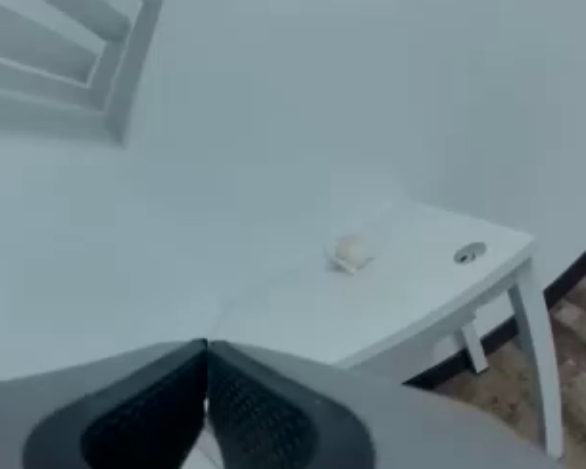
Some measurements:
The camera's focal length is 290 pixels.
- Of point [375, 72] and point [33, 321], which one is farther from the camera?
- point [375, 72]
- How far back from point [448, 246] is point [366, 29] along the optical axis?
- about 0.258 m
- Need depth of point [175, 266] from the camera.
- about 1.053 m
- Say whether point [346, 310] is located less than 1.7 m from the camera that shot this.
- yes
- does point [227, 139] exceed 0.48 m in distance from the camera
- yes
